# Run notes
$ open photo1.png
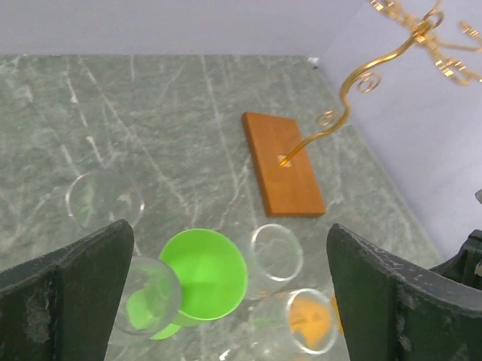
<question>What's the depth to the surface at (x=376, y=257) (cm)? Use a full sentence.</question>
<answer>The surface at (x=376, y=257) sits 9.9 cm from the camera.</answer>
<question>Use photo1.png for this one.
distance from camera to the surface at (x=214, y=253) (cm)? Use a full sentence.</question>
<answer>The photo places the surface at (x=214, y=253) at a depth of 34.1 cm.</answer>
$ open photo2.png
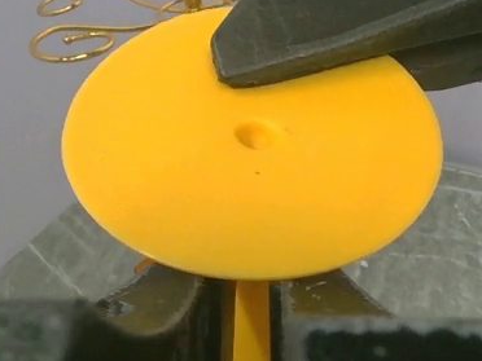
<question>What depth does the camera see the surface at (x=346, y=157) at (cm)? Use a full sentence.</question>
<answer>The surface at (x=346, y=157) sits 10.3 cm from the camera.</answer>
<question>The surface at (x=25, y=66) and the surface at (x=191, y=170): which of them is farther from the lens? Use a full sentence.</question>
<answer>For the surface at (x=25, y=66) versus the surface at (x=191, y=170), the deeper object is the surface at (x=25, y=66).</answer>
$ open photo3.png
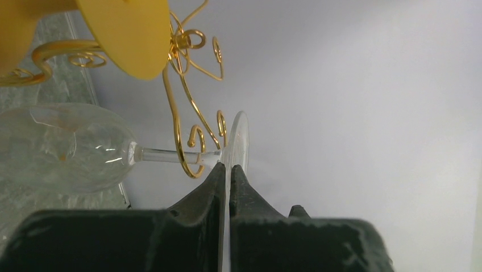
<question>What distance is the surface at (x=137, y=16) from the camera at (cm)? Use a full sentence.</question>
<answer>The distance between the lens and the surface at (x=137, y=16) is 11.0 cm.</answer>
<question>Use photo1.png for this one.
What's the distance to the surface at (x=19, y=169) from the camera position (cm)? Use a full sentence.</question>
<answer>In camera coordinates, the surface at (x=19, y=169) has a depth of 43.8 cm.</answer>
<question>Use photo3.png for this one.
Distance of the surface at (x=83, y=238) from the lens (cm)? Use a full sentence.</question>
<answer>The z-distance from the camera to the surface at (x=83, y=238) is 3.2 cm.</answer>
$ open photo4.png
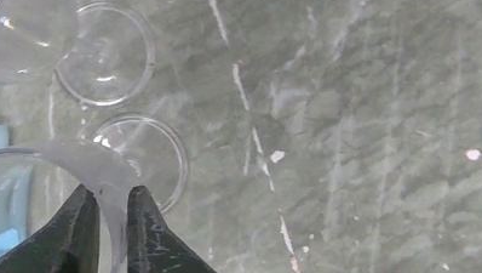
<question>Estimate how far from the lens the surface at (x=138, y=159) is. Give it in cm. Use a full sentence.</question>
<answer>From the viewpoint of this photo, the surface at (x=138, y=159) is 33.8 cm away.</answer>
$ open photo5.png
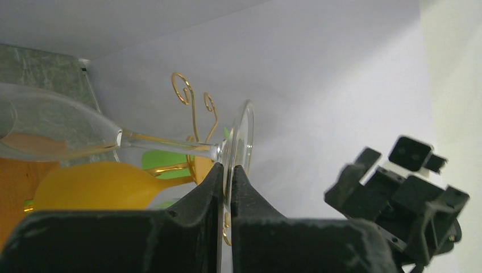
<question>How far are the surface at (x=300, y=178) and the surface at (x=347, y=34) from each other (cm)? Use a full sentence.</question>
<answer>The real-world distance between the surface at (x=300, y=178) and the surface at (x=347, y=34) is approximately 40.4 cm.</answer>
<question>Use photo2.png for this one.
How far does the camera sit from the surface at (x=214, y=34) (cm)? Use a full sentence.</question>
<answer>The z-distance from the camera to the surface at (x=214, y=34) is 12.2 cm.</answer>
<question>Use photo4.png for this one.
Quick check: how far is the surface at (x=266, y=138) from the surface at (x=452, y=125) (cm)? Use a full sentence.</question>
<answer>The actual distance between the surface at (x=266, y=138) and the surface at (x=452, y=125) is close to 10.8 cm.</answer>
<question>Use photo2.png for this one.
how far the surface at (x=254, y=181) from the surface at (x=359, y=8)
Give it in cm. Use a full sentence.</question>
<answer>The straight-line distance between the surface at (x=254, y=181) and the surface at (x=359, y=8) is 5.1 cm.</answer>
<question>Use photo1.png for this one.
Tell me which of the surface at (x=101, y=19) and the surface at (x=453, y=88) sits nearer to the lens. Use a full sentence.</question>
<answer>Comparing the surface at (x=101, y=19) with the surface at (x=453, y=88), the nearer to the camera is the surface at (x=101, y=19).</answer>
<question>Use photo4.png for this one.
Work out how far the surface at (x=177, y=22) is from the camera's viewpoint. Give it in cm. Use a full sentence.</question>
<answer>The camera's distance to the surface at (x=177, y=22) comes out to 33.4 cm.</answer>
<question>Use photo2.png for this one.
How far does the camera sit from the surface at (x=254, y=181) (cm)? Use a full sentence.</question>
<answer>The range from the camera to the surface at (x=254, y=181) is 9.9 cm.</answer>
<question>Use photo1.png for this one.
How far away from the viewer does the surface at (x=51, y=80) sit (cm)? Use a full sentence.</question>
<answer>The photo places the surface at (x=51, y=80) at a depth of 52.3 cm.</answer>
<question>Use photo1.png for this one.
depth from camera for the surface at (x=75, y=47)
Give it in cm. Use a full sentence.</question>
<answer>The surface at (x=75, y=47) lies at roughly 56.0 cm from the camera.</answer>
